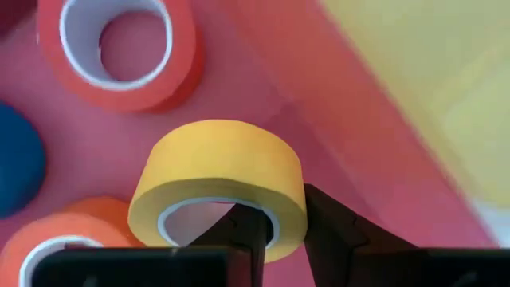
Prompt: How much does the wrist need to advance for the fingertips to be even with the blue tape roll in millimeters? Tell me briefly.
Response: Approx. 7mm.

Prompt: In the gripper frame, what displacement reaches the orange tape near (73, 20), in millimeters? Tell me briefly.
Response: Shift 80mm to the left, 67mm up and 10mm forward.

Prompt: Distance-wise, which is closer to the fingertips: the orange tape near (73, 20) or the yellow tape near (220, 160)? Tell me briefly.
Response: That's the yellow tape.

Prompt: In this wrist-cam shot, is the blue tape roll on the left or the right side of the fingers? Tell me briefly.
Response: Looks like left.

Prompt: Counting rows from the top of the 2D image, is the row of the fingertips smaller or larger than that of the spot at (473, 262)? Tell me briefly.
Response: The row number is smaller for the fingertips.

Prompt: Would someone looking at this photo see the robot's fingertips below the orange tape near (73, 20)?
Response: Yes.

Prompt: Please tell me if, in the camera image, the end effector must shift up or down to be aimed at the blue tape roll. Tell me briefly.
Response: Camera frame says up.

